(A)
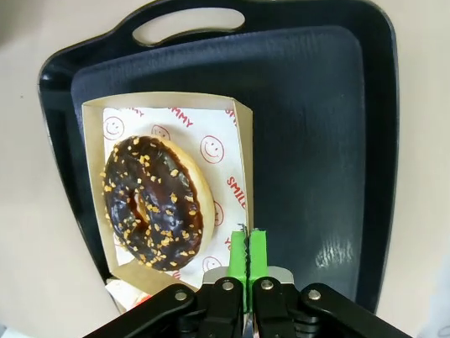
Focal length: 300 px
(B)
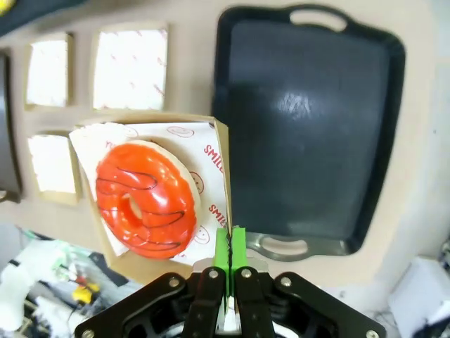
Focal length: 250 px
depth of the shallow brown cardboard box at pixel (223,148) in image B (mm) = 138
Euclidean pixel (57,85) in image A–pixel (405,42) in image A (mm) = 291
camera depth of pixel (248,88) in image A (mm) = 223
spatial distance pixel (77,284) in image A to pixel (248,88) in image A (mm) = 345
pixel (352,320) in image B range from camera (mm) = 77
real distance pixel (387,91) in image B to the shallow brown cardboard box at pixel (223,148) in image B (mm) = 339
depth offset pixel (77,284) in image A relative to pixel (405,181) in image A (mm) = 137
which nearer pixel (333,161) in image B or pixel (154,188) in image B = pixel (154,188) in image B
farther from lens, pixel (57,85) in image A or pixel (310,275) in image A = pixel (310,275) in image A
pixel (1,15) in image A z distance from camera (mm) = 238
